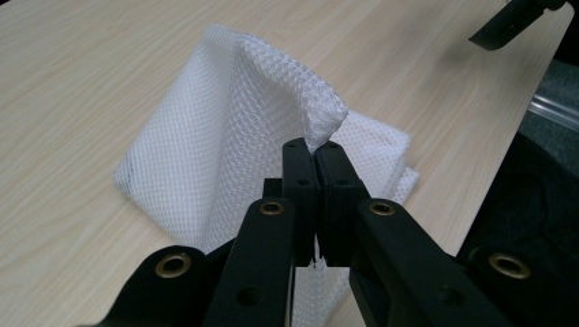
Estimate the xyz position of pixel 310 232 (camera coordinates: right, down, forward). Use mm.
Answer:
(6, 20, 86)

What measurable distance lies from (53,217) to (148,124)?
0.104 meters

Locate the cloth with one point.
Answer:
[226,128]

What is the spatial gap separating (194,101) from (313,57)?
14.6 centimetres

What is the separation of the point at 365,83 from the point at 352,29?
0.085 meters

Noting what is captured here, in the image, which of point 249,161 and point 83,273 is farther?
point 83,273

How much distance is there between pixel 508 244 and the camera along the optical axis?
21.5 cm

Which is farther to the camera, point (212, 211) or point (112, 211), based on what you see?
point (112, 211)

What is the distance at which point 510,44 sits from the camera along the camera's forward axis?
31.3 centimetres

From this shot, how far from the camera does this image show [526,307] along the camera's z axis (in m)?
0.050

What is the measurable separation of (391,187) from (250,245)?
0.176m

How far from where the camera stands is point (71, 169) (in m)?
0.257

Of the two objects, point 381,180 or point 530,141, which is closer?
point 381,180

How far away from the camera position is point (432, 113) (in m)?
0.271

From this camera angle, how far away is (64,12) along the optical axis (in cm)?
37.4

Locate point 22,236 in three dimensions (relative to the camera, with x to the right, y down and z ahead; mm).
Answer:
(-207, 57, 228)

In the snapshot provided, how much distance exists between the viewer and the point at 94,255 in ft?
0.717

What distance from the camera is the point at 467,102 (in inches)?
10.86
